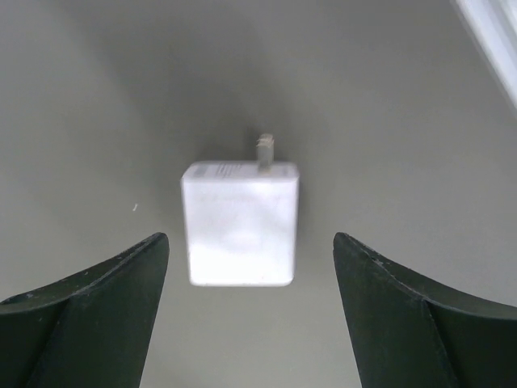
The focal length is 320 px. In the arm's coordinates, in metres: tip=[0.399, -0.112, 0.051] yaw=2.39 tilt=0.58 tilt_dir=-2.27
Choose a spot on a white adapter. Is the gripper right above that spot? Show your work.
White adapter: at (239, 204)
Spot straight below the gripper: (250, 236)
Offset right in the picture ≈ -0.006 m
Offset up in the picture ≈ 0.016 m
Picture right, in the arm's axes = (cos(yaw), sin(yaw)) = (cos(2.39), sin(2.39)) = (-0.731, 0.683)
Picture up, in the arm's axes = (-sin(yaw), cos(yaw)) = (-0.683, -0.731)
Move = offset right × picture right + offset up × picture up = -0.006 × (-0.731, 0.683) + 0.016 × (-0.683, -0.731) = (-0.007, -0.016) m
Target = tip + move = (0.399, -0.112) + (-0.007, -0.016) = (0.392, -0.128) m
Distance to move = √((-0.007)² + (-0.016)²) = 0.017 m
Lined up (within 0.02 m)? 0.017 < 0.02, so yes
